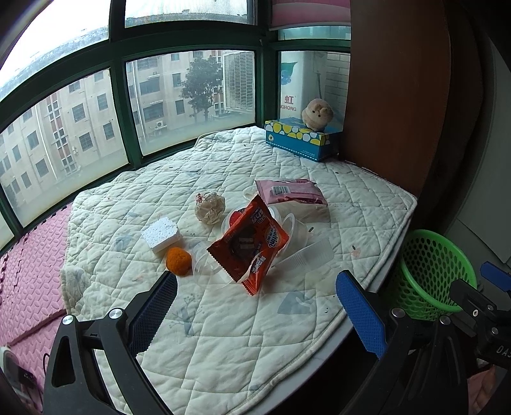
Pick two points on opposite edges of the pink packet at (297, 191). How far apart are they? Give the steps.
Real size ≈ 11.9 cm
Edge pixels: (258, 191), (321, 191)
Apparent size = 321 − 258 = 63 px
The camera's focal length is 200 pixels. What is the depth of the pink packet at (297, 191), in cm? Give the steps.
Depth = focal length × real size / apparent size = 200 × 11.9 / 63 = 37.8 cm
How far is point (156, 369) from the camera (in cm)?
16.2
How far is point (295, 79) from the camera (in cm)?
88.7
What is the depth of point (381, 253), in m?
0.289
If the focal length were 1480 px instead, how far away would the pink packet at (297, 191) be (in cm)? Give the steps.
Depth = focal length × real size / apparent size = 1480 × 11.9 / 63 = 279.6 cm
